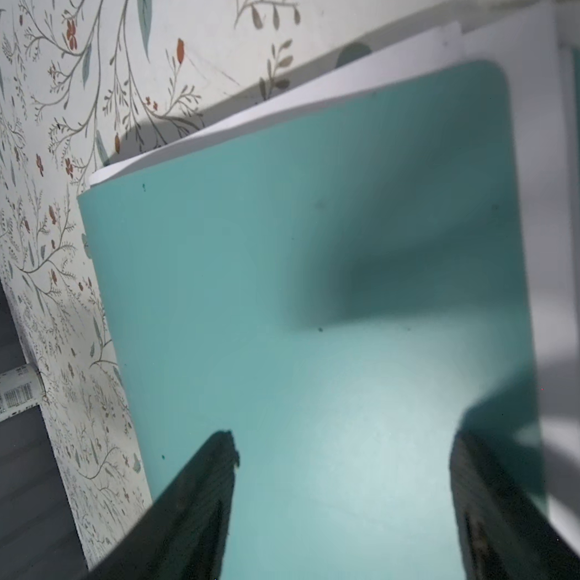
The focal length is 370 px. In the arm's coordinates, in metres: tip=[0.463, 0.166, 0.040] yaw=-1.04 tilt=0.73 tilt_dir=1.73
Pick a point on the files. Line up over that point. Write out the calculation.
Files: pixel (549, 205)
Spot straight below the gripper: (382, 412)
Error right in the picture ≈ 0.038 m
Error up in the picture ≈ 0.060 m
Picture right, in the arm's axes = (cos(yaw), sin(yaw)) = (cos(-1.04), sin(-1.04)) = (0.506, -0.862)
Picture up, in the arm's axes = (-sin(yaw), cos(yaw)) = (0.862, 0.506)
Move = error right × picture right + error up × picture up = 0.038 × (0.506, -0.862) + 0.060 × (0.862, 0.506) = (0.071, -0.002) m
Target = tip + move = (0.463, 0.166) + (0.071, -0.002) = (0.534, 0.164) m
Length of the move = √(0.071² + (-0.002)²) = 0.071 m
Lined up to begin with (within 0.02 m)? 0.071 ≥ 0.02, so no
